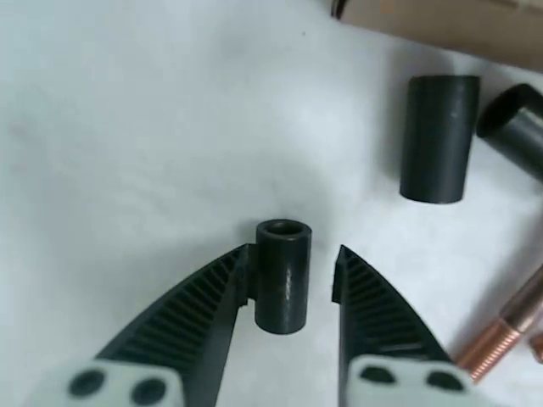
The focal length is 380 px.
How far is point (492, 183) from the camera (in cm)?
12.0
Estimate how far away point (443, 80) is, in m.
0.10
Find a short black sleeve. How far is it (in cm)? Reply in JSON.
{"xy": [283, 276], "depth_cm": 11.6}
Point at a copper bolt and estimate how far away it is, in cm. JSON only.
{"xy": [500, 334], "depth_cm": 12.4}
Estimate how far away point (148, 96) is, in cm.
12.2
